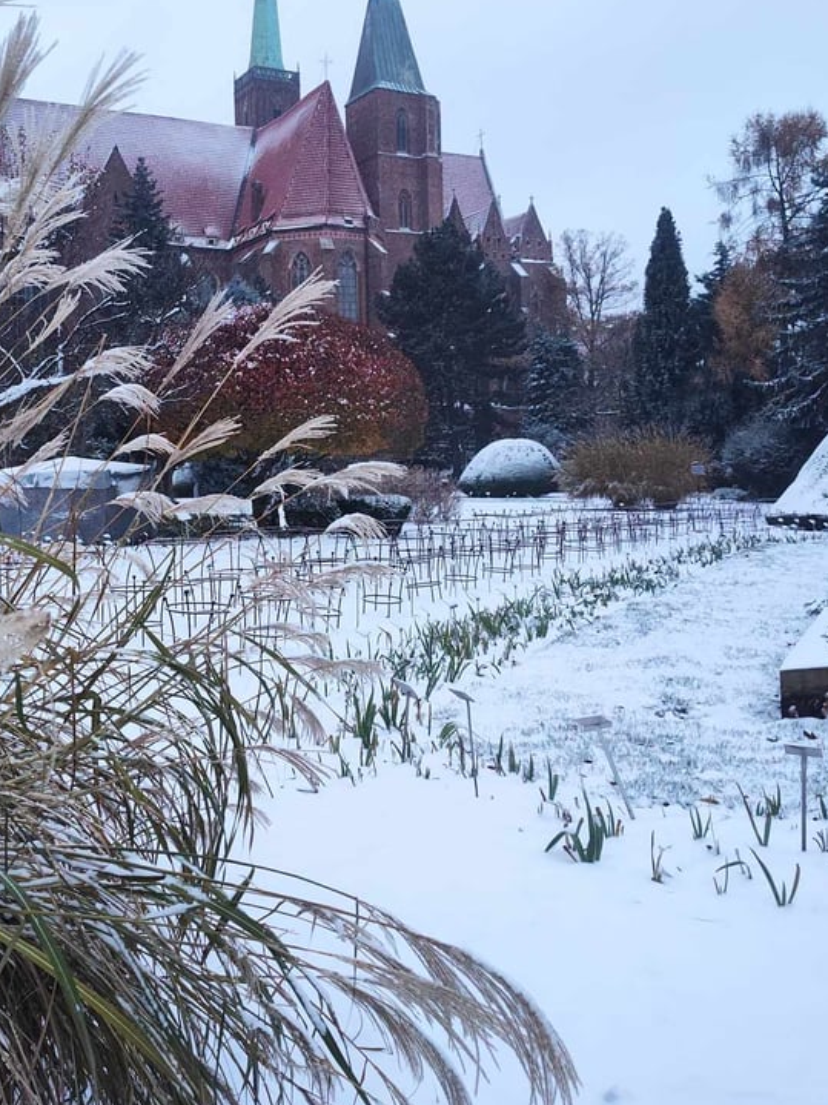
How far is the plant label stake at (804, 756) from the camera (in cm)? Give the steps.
Opposite edges: (788, 741), (805, 852)
Real span: about 29.8 cm
Span in pixels = sqrt((805 - 788)^2 + (852 - 741)^2) = 112 px
Focal length: about 990 px
Depth = focal length * real span / span in pixels = 990 * 29.8 / 112 = 263.4 cm
